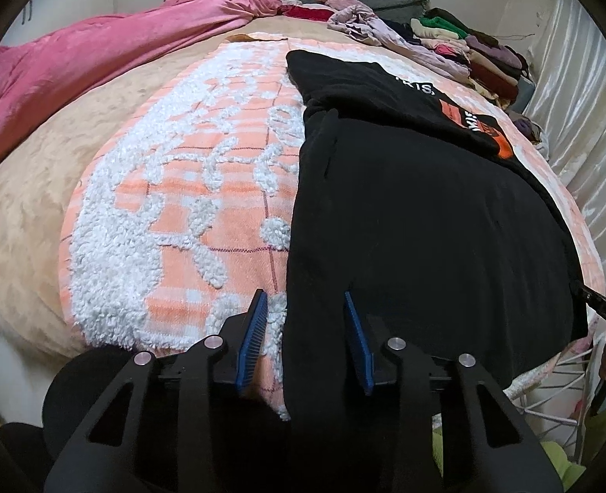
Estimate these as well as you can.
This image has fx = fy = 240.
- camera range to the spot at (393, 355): 7.1 cm.
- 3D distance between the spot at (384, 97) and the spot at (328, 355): 25.3 cm.
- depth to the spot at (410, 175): 16.7 cm.
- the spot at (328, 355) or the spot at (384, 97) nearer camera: The spot at (328, 355).
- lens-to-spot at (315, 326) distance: 10.6 cm.
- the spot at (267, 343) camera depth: 10.6 cm.
